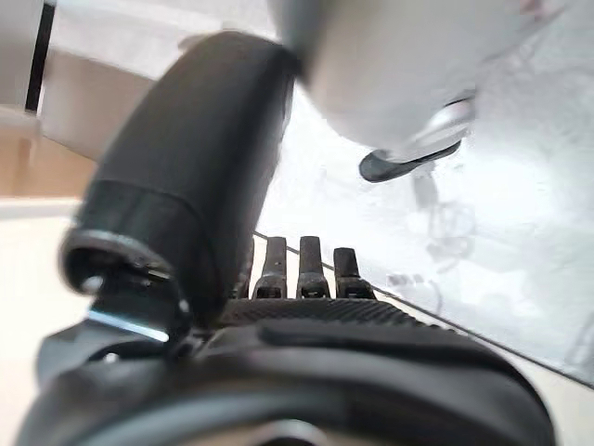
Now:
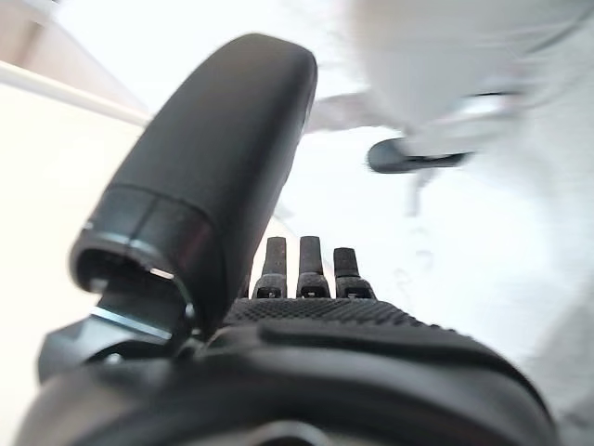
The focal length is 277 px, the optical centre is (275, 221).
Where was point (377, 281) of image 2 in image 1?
[424, 281]
